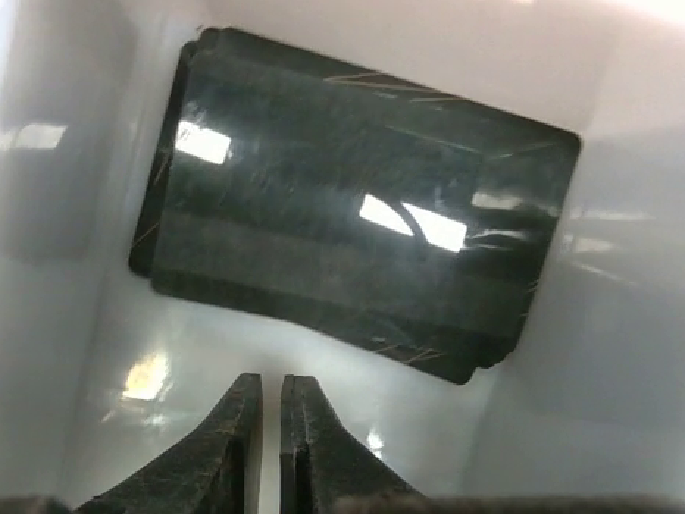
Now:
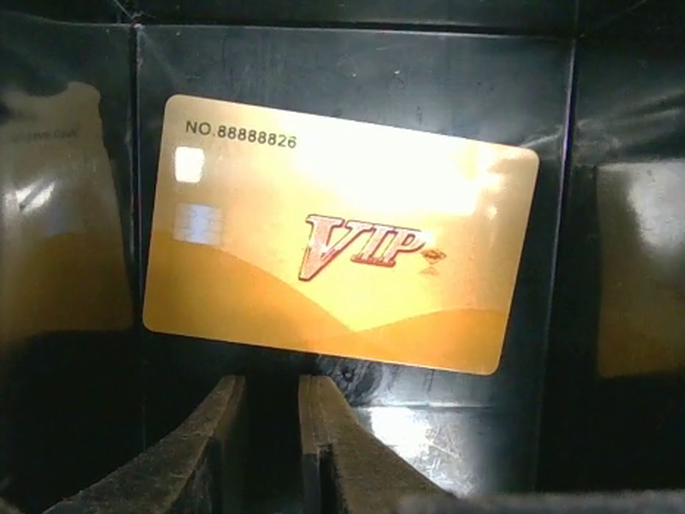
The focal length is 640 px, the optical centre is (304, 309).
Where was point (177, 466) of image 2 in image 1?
on the gripper
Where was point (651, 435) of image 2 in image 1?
out of view
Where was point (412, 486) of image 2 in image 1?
on the gripper
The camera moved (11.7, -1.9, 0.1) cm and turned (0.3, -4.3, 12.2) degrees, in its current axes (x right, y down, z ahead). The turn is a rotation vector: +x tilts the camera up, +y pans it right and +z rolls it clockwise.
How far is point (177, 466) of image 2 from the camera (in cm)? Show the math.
Match in image 1: it moves with the camera, so can't triangulate
Depth by eye: about 9.0 cm
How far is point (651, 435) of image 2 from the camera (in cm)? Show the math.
Match in image 1: out of view, so can't triangulate
Depth by eye: about 12.1 cm
